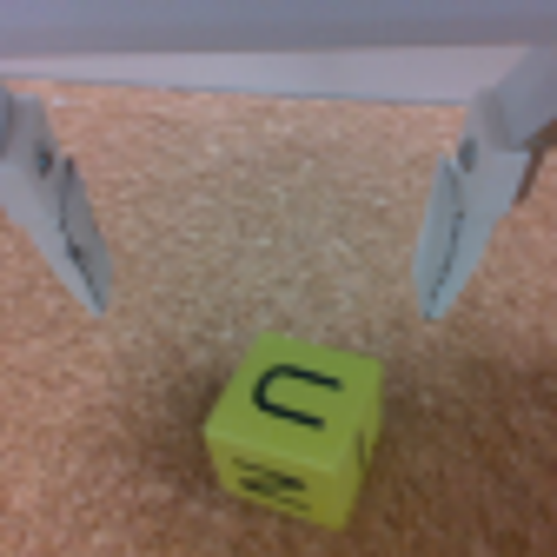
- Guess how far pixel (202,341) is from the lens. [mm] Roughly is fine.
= 233
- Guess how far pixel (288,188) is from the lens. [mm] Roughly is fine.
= 278
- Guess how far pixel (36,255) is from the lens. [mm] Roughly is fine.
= 268
